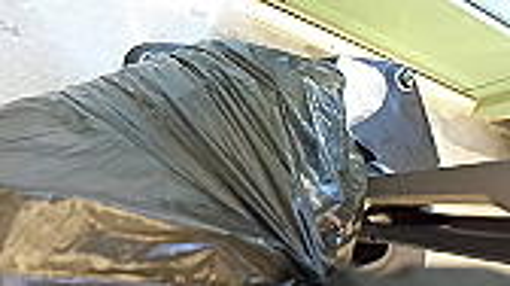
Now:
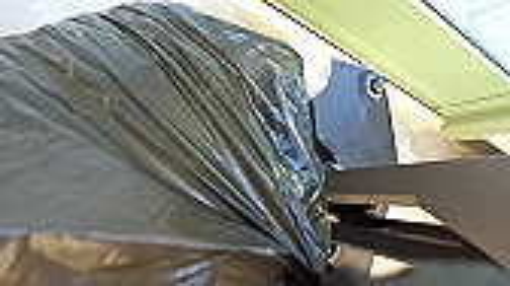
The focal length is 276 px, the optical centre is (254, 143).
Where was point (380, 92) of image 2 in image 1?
[411, 85]
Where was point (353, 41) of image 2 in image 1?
[372, 34]
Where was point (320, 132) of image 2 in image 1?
[353, 132]
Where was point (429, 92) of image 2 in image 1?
[457, 76]
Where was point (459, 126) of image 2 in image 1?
[494, 105]
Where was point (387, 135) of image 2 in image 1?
[423, 127]
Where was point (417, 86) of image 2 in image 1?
[443, 71]
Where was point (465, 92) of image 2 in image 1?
[497, 71]
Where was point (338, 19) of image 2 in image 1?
[354, 16]
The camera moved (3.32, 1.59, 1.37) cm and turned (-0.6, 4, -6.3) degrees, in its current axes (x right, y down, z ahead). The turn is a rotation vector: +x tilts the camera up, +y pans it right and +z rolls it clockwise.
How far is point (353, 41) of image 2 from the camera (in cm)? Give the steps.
Same point in image 1: (372, 34)
Lens distortion: small
With the camera's turn undone = (372, 34) rotated by (0.6, -4, 6.3) degrees = (361, 46)
Parallax in x = 361 − 353 = 8 px, too small to triangulate
Estimated depth ≈ 97.3 cm
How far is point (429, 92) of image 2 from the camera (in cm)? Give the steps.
Same point in image 1: (457, 76)
Lens distortion: small
With the camera's turn undone = (457, 76) rotated by (0.6, -4, 6.3) degrees = (435, 97)
Parallax in x = 435 − 429 = 6 px, too small to triangulate
Estimated depth ≈ 116.5 cm
